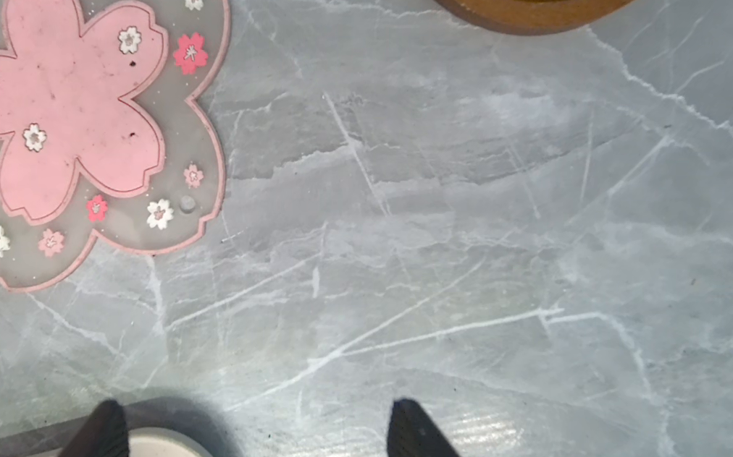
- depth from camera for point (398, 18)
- Roughly 0.192m.
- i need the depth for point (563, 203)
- Estimated at 0.210m.
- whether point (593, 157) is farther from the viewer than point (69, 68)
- Yes.
